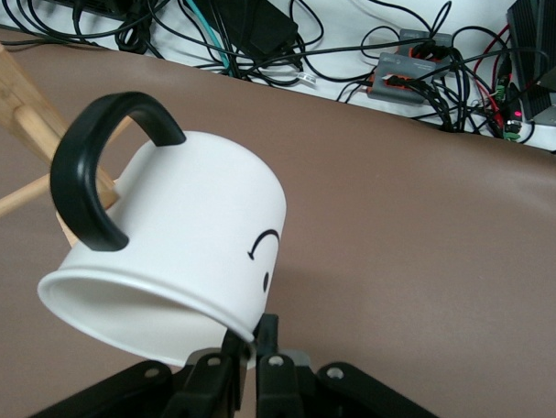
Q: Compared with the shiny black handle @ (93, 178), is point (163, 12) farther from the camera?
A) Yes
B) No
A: A) Yes
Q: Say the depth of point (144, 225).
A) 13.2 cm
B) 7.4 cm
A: A) 13.2 cm
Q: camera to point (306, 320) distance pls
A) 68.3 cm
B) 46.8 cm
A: B) 46.8 cm
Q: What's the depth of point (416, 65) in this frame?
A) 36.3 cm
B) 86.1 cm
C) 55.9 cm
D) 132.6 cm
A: C) 55.9 cm
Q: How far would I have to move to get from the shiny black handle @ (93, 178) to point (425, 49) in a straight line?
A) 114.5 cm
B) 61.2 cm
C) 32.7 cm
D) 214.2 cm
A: B) 61.2 cm
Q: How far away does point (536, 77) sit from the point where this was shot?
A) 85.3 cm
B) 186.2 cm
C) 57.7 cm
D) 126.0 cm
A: C) 57.7 cm
